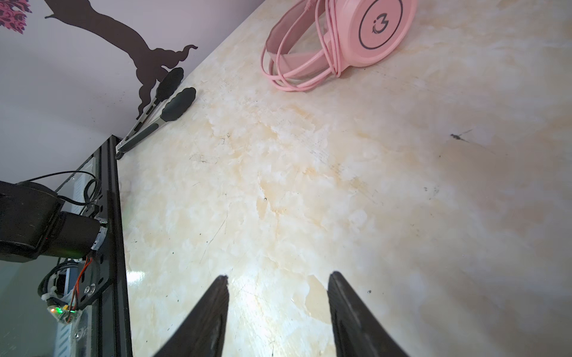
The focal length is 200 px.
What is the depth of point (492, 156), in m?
0.174
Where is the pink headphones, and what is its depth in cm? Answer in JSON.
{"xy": [368, 25], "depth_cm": 22.8}
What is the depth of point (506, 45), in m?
0.211
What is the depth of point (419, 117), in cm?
21.6
